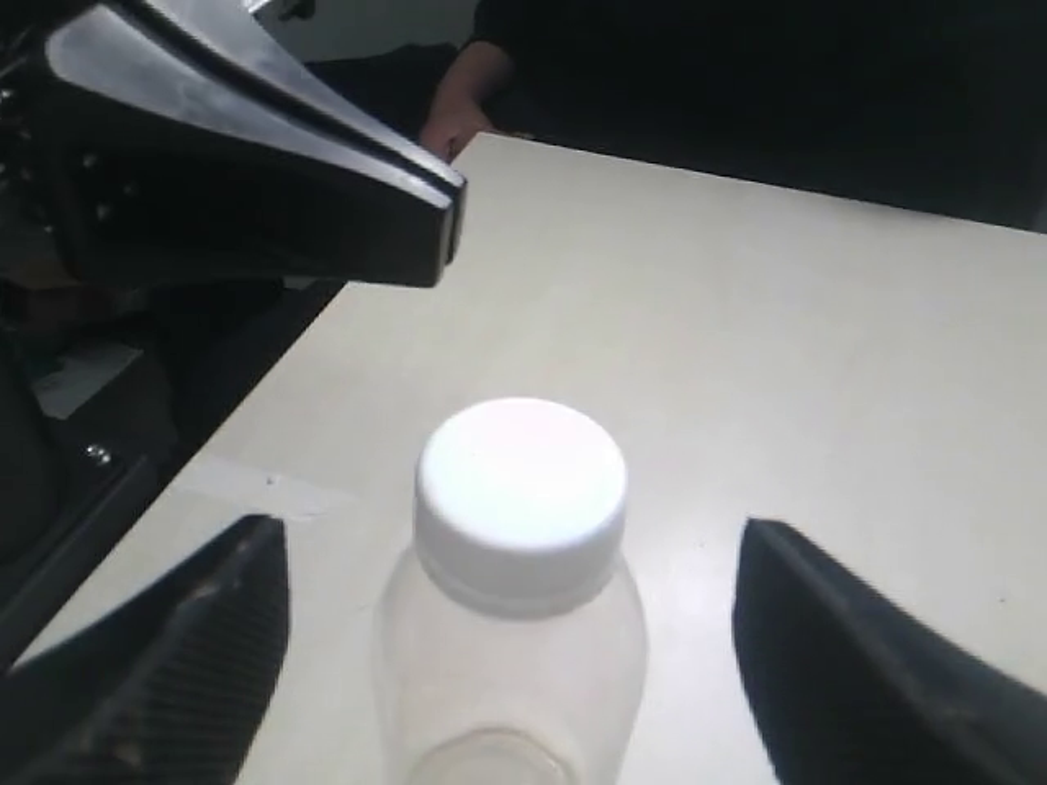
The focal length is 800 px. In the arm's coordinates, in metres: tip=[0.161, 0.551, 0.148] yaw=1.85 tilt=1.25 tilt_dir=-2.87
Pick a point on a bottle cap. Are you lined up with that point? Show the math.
Bottle cap: at (521, 478)
Going straight down, the gripper lands at: (509, 741)
Gap right in the picture ≈ 0.001 m
Gap up in the picture ≈ 0.026 m
Picture right, in the arm's axes = (cos(yaw), sin(yaw)) = (cos(1.85), sin(1.85)) = (-0.276, 0.961)
Picture up, in the arm's axes = (-sin(yaw), cos(yaw)) = (-0.961, -0.276)
Move = gap right · picture right + gap up · picture up = 0.001 · (-0.276, 0.961) + 0.026 · (-0.961, -0.276) = (-0.025, -0.006) m
New position = tip + move = (0.161, 0.551) + (-0.025, -0.006) = (0.136, 0.545) m
Distance to move = √((-0.025)² + (-0.006)²) = 0.026 m
Lined up (within 0.02 m)? 0.026 ≥ 0.02, so no
